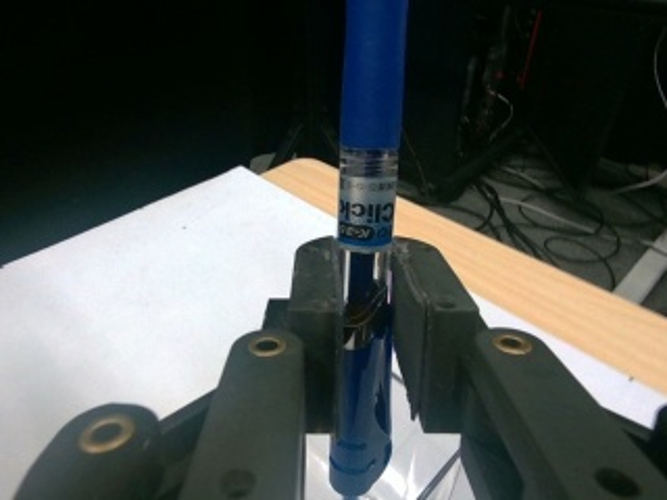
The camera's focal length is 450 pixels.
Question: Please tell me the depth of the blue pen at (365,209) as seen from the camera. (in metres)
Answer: ~0.092 metres

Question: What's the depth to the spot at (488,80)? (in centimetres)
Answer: ~171.5 centimetres

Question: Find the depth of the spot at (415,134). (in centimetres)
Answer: ~154.2 centimetres

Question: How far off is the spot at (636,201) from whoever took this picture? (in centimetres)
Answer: ~162.2 centimetres

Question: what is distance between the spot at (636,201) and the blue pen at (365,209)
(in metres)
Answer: ~1.875 metres

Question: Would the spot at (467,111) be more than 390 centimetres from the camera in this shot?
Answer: No

